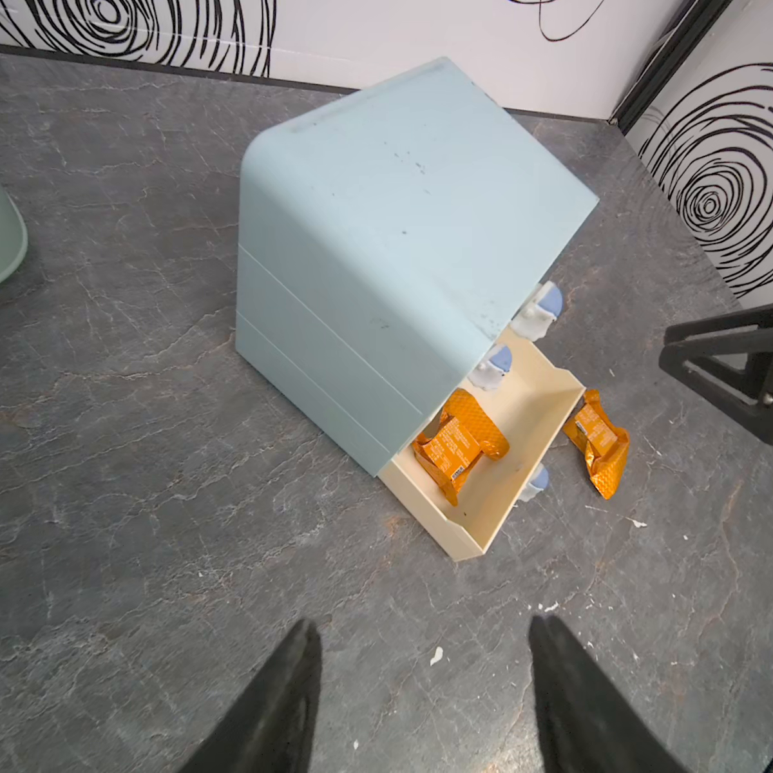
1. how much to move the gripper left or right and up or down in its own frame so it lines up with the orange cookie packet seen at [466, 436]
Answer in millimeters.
Right 32 millimeters, down 94 millimeters.
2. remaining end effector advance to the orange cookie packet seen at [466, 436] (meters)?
0.223 meters.
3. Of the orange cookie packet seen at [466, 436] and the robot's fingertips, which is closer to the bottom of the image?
The robot's fingertips.
